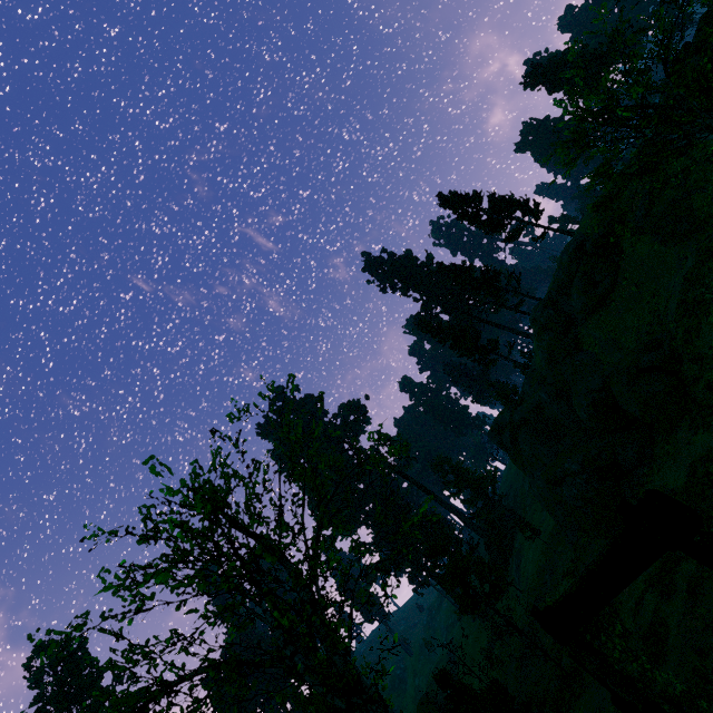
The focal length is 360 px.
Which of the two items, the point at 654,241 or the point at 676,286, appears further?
the point at 654,241

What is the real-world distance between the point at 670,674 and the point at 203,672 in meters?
11.6

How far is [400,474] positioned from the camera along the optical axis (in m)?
71.9

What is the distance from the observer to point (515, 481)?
66.4m

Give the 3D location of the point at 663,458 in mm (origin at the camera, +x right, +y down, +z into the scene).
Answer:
(17286, 5741, 20078)

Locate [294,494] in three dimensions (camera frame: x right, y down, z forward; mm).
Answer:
(-2606, 5798, 15023)

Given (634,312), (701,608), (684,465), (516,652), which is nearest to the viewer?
(701,608)

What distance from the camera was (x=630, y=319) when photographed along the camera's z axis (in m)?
27.3

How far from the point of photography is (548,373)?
35.8 metres

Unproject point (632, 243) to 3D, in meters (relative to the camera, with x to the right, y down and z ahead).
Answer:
(20.71, -8.49, 26.78)

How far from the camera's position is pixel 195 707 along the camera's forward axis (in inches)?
342

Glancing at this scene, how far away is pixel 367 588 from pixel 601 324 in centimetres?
6464

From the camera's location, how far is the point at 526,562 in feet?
149

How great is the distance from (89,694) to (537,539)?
7320 centimetres

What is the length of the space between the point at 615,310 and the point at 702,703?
98.5ft

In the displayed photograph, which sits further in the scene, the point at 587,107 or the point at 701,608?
the point at 587,107

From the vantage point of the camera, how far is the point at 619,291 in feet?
91.7

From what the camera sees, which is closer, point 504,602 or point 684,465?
point 684,465

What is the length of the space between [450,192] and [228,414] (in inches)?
1533

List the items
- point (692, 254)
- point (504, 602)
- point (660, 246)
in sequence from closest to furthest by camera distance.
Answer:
1. point (692, 254)
2. point (660, 246)
3. point (504, 602)

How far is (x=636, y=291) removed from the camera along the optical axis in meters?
26.6

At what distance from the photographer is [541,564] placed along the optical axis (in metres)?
36.1

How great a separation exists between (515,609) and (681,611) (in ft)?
154
